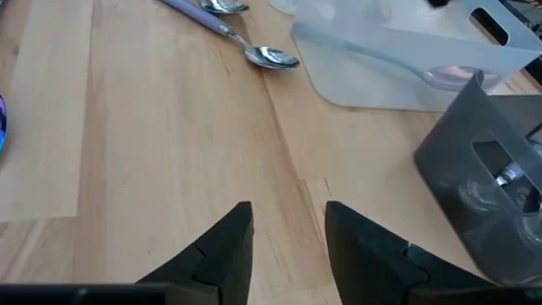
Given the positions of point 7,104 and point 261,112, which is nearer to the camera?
point 7,104

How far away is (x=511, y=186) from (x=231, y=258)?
21.1cm

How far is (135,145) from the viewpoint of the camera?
8.60 inches

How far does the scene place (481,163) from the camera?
0.23 m

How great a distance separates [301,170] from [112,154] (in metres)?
0.13

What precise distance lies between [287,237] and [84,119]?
0.504ft

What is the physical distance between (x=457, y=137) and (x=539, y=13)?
3954 millimetres

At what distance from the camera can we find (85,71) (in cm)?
24.4

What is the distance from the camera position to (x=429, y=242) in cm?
23.9

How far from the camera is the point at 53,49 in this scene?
248mm

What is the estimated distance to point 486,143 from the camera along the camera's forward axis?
8.74 inches

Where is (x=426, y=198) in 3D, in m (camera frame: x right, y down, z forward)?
(0.121, 0.036, 0.264)

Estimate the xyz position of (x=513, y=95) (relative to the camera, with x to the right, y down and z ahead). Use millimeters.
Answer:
(199, -47, 281)

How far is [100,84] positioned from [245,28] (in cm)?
15.4

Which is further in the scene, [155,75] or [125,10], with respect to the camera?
[125,10]

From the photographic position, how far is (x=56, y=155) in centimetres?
19.9

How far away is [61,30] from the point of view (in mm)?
262

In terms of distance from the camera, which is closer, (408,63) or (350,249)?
(350,249)

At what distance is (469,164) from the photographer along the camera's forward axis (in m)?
0.23

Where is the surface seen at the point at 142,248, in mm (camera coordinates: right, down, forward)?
(-70, 52, 181)

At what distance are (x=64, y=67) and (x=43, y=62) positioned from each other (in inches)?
0.56

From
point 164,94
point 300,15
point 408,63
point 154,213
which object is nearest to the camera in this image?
point 154,213

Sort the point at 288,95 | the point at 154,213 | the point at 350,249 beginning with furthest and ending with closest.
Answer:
the point at 288,95 > the point at 154,213 > the point at 350,249
